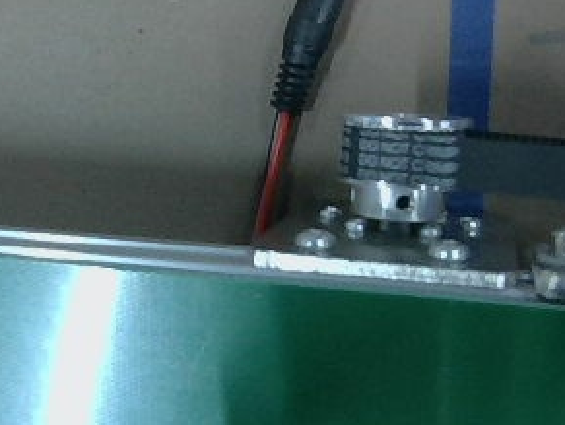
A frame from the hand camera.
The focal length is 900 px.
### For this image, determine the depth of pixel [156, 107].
The range from the camera to pixel [156, 107] is 23.1 cm.

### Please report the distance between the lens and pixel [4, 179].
The depth at pixel [4, 179] is 24.2 cm.

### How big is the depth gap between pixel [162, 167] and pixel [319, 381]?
The difference in camera distance, pixel [162, 167] minus pixel [319, 381], is 7.1 cm.

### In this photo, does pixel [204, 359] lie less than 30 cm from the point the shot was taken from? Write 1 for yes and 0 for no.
1

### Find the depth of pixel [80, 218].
Pixel [80, 218] is at a depth of 24.0 cm.

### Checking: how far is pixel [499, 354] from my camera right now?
Seen from the camera, pixel [499, 354] lies at a depth of 15.5 cm.

